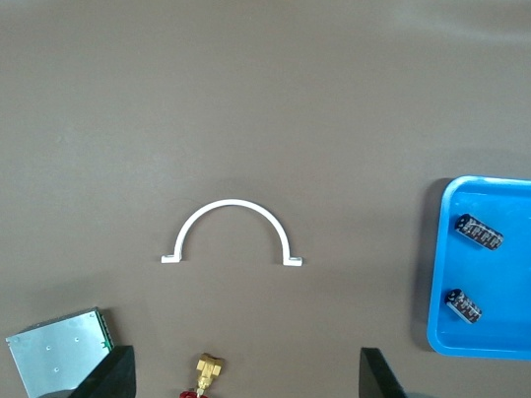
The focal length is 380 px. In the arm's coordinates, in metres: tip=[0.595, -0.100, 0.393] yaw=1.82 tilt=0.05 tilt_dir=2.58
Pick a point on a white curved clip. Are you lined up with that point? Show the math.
White curved clip: at (289, 261)
Going straight down, the gripper lands at: (254, 252)
Error right in the picture ≈ 0.049 m
Error up in the picture ≈ -0.011 m
Picture right, in the arm's axes = (cos(yaw), sin(yaw)) = (cos(1.82), sin(1.82)) = (-0.247, 0.969)
Picture up, in the arm's axes = (-sin(yaw), cos(yaw)) = (-0.969, -0.247)
Move = error right * picture right + error up * picture up = 0.049 * (-0.247, 0.969) + (-0.011) * (-0.969, -0.247) = (-0.001, 0.050) m
Goal = tip + move = (0.595, -0.100) + (-0.001, 0.050) = (0.594, -0.050) m
Length of the move = sqrt((-0.001)^2 + 0.050^2) = 0.050 m
Lined up (within 0.02 m)? 0.050 >= 0.02, so no
